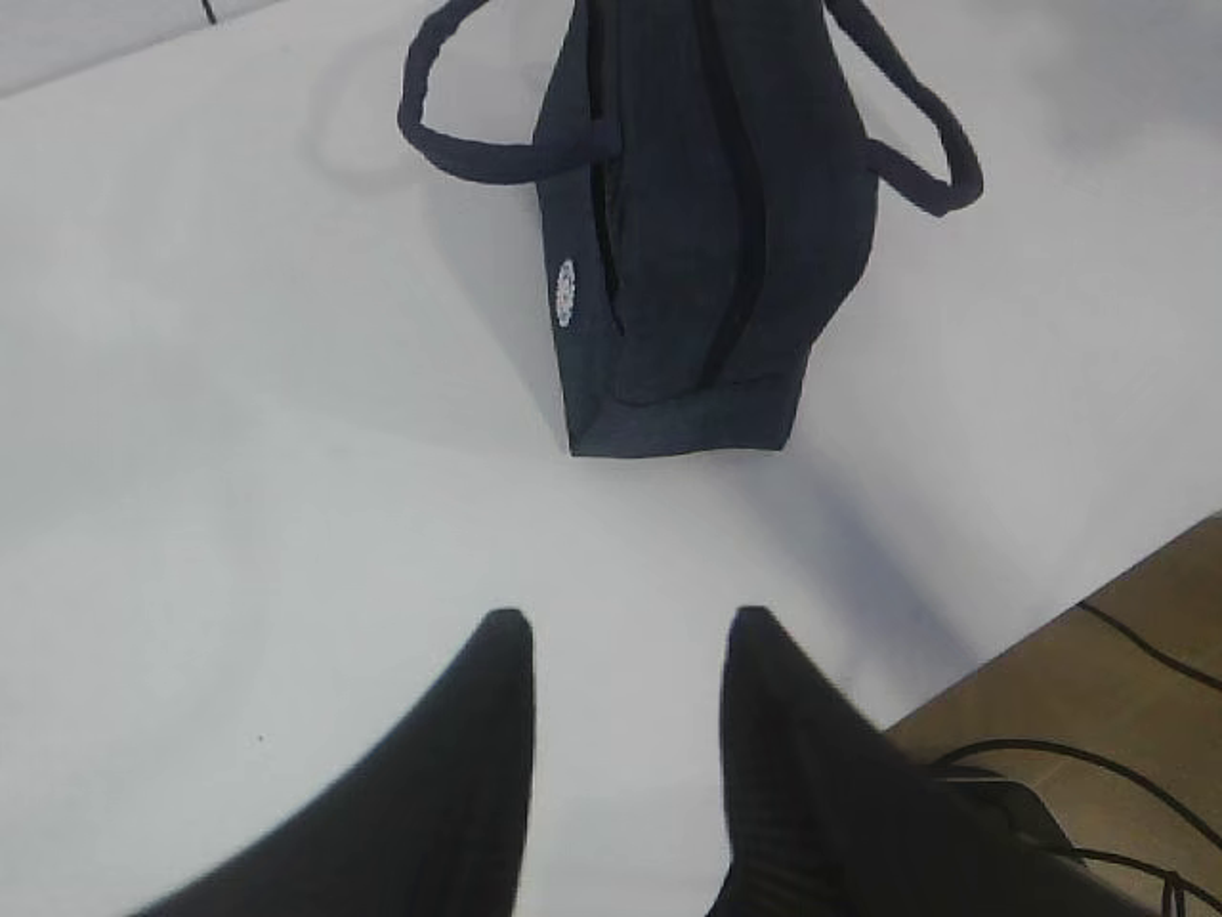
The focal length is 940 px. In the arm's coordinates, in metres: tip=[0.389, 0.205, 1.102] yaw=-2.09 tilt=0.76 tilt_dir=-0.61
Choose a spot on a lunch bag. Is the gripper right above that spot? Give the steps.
Lunch bag: at (707, 251)
Going straight down, the gripper lands at: (557, 776)
Error right in the image: about 0.047 m
Error up in the image: about 0.182 m
Image right, in the arm's axes = (cos(yaw), sin(yaw)) = (cos(-2.09), sin(-2.09)) = (-0.496, -0.868)
Image up, in the arm's axes = (-sin(yaw), cos(yaw)) = (0.868, -0.496)
Move = error right * image right + error up * image up = 0.047 * (-0.496, -0.868) + 0.182 * (0.868, -0.496) = (0.135, -0.131) m
New position = tip + move = (0.389, 0.205) + (0.135, -0.131) = (0.524, 0.074) m
Length of the move = sqrt(0.135^2 + (-0.131)^2) = 0.188 m
Lined up (within 0.02 m)? 0.188 >= 0.02, so no
